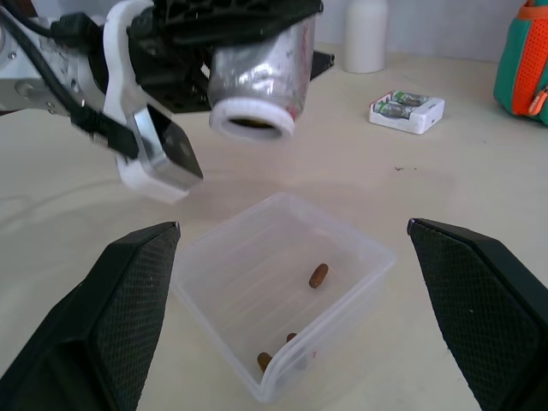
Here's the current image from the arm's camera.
How far is pixel (254, 96) from where the picture was taken (cm)? Answer in a sentence.

As far as I can tell, pixel (254, 96) is 14.8 cm from the camera.

Of pixel (259, 67) and pixel (441, 110), which lies nearer to the camera? Answer in a sentence.

Between pixel (259, 67) and pixel (441, 110), the one more in the foreground is pixel (259, 67).

Depth-wise, pixel (268, 279) or pixel (279, 74): which comes first? Answer in a sentence.

Of pixel (268, 279) and pixel (279, 74), the camera is closer to pixel (279, 74).

Let me check the distance from pixel (233, 312) to pixel (259, 67). Measure in cm. Answer in a sentence.

From pixel (233, 312) to pixel (259, 67) it is 16.7 cm.

What's the camera depth reading for pixel (233, 312) (cm)? Answer in a sentence.

The distance between the lens and pixel (233, 312) is 24.0 cm.

Are the camera and pixel (110, 56) separated by more than 8 cm?

Yes

Work out how far pixel (254, 96) is from pixel (268, 279). Measure in cm. Answer in a sentence.

The estimated distance from pixel (268, 279) to pixel (254, 96) is 15.5 cm.

